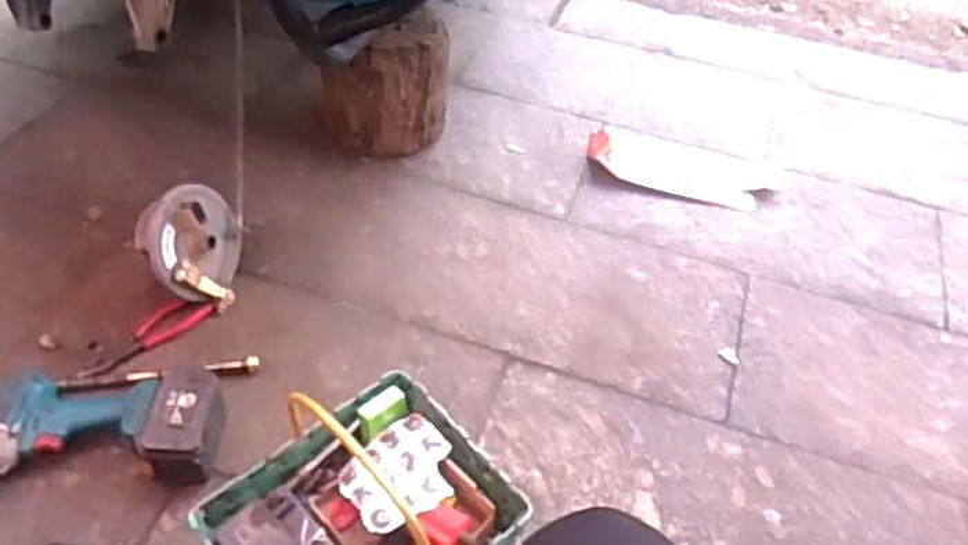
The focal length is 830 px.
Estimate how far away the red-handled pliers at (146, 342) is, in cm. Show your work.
Edge pixels: (82, 378), (208, 303)
Physical size across the line of sight ≈ 19.2 cm
Apparent size = √((208 - 82)² + (378 - 303)²) = 147 px
Distance from the camera = focal length × physical size / apparent size = 830 × 19.2 / 147 = 108.4 cm
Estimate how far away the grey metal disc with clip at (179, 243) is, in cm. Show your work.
Edge pixels: (190, 183), (190, 301)
Physical size across the line of sight ≈ 16.1 cm
Apparent size = 301 - 183 = 118 px
Distance from the camera = focal length × physical size / apparent size = 830 × 16.1 / 118 = 113.2 cm
